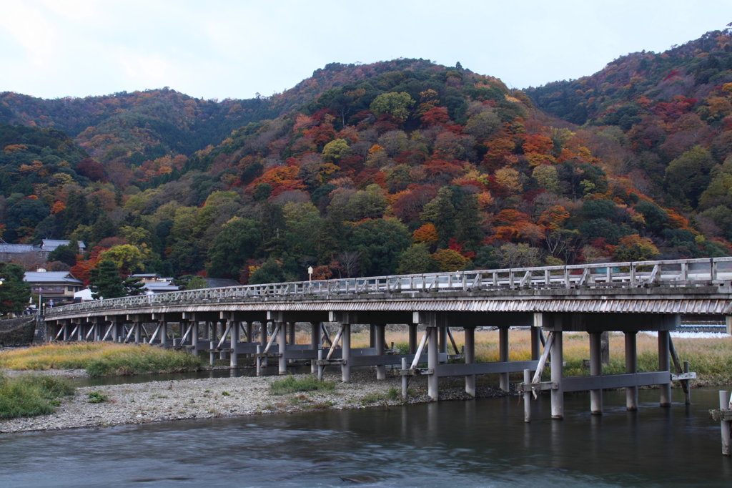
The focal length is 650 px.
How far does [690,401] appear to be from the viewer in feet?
82.5

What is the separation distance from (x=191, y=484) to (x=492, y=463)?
7625 millimetres

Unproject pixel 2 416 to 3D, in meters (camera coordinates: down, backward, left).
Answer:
(5.64, -21.20, 11.88)

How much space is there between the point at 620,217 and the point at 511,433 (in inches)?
2258

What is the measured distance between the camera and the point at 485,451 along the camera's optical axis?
1812cm

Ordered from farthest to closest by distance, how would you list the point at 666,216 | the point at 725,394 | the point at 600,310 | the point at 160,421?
the point at 666,216
the point at 160,421
the point at 600,310
the point at 725,394

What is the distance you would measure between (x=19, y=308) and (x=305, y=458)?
6775 centimetres

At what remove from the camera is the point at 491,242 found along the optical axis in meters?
71.1

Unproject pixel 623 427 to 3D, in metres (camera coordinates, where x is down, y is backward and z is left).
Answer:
(5.88, -20.81, -8.27)

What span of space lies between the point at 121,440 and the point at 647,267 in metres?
42.0

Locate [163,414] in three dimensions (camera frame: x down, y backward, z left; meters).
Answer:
(6.07, -23.09, 7.22)

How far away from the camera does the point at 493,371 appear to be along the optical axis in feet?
88.6

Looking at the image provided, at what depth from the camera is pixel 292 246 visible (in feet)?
260

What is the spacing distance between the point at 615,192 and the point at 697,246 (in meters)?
12.2

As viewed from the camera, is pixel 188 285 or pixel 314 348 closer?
pixel 314 348

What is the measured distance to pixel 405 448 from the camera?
1855 cm

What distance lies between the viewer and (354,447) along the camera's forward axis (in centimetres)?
1859

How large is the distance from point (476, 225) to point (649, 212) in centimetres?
1968

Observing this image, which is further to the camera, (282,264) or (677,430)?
(282,264)

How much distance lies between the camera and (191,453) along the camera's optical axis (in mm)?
17938

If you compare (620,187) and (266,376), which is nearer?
(266,376)

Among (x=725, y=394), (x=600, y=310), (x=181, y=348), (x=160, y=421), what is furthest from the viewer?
(x=181, y=348)

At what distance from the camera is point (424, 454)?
1791cm
